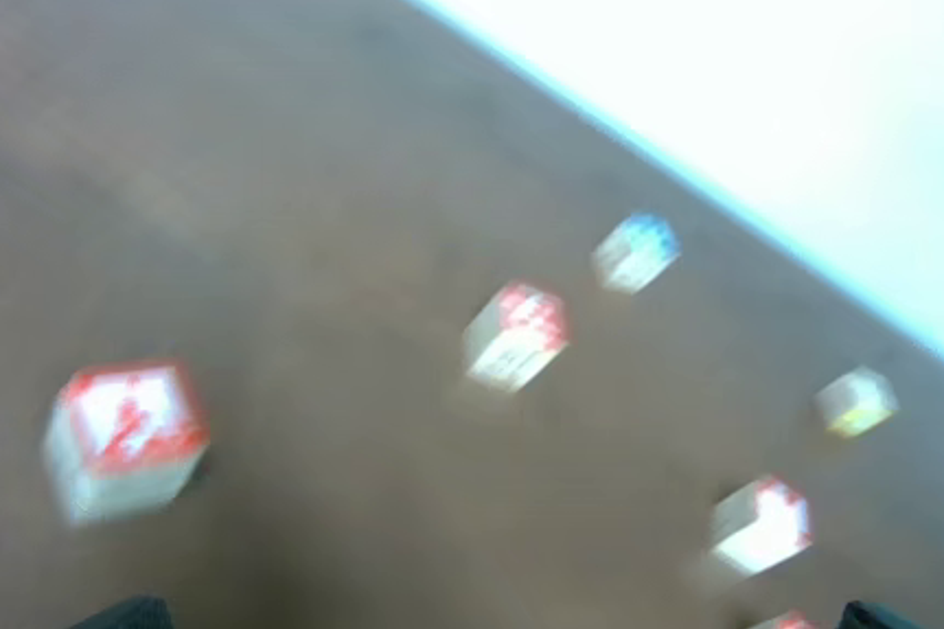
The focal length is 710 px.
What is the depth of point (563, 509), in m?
0.317
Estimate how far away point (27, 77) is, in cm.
28.6
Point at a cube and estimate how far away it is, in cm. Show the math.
Position in the image: (128, 430)
Endpoints: (110, 366), (139, 508)
Apparent span = √((139 − 110)² + (508 − 366)²) = 145 px
True span ≈ 4.3 cm
Distance = focal length × true span ÷ apparent span = 710 × 4.3 ÷ 145 = 21.1 cm
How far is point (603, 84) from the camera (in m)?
0.589
